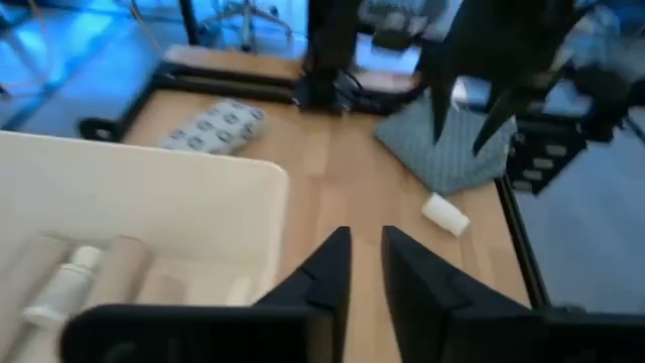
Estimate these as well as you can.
> Does the small white bottle surpass 70 mm in width?
No.
> Guess the length of the small white bottle. (Unit: mm) A rough figure will do. Just the number.
75
> The folded grey-teal patterned cloth or the white tube, farther from camera?
folded grey-teal patterned cloth
